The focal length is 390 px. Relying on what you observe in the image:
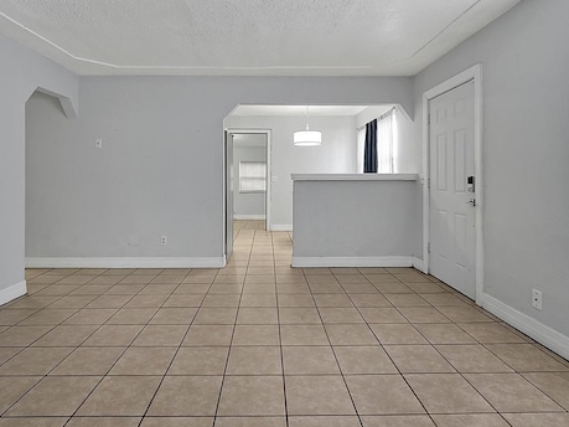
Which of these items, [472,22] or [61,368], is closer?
[61,368]

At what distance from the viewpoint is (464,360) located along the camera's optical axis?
7.63ft

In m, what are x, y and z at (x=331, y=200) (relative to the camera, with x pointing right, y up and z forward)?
(0.61, 0.17, 4.98)

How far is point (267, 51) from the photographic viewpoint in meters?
3.90

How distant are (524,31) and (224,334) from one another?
119 inches

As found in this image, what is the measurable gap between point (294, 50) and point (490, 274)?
9.09ft

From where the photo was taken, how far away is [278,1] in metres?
2.83

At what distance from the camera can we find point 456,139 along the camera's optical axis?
3758mm

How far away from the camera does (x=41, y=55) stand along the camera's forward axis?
402 centimetres

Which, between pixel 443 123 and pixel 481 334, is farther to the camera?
pixel 443 123

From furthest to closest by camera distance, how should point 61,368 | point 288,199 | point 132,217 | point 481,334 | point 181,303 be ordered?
point 288,199 → point 132,217 → point 181,303 → point 481,334 → point 61,368

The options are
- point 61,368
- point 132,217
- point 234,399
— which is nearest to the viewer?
point 234,399

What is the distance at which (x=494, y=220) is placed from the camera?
3.11 meters

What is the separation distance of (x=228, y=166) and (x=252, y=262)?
1.41m

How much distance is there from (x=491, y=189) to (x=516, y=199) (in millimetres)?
328

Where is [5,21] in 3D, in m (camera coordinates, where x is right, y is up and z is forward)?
(-2.28, 1.57, 3.17)

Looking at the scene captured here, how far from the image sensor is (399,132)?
563 cm

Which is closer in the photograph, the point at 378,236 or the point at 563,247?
the point at 563,247

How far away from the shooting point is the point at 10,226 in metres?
3.56

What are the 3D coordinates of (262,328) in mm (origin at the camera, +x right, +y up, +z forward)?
(-163, -851, 2871)

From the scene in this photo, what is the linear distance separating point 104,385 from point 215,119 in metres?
3.47

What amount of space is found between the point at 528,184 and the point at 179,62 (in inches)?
142

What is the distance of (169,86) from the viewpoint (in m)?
4.81
